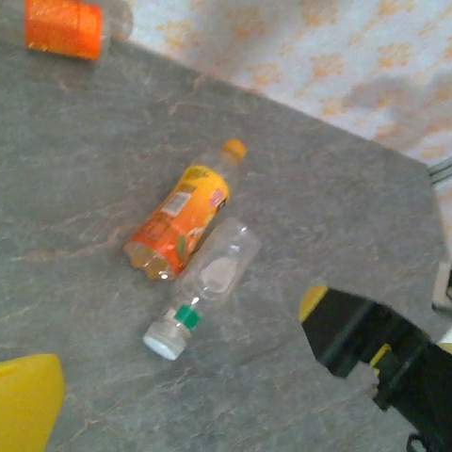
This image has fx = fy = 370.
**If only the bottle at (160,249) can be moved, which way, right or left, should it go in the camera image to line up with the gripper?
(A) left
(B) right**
B

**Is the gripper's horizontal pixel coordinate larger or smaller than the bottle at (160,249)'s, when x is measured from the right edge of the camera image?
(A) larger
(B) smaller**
B

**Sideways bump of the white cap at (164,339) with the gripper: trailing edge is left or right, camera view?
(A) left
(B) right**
B

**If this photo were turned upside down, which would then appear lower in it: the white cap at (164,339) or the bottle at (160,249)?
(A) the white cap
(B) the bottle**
B

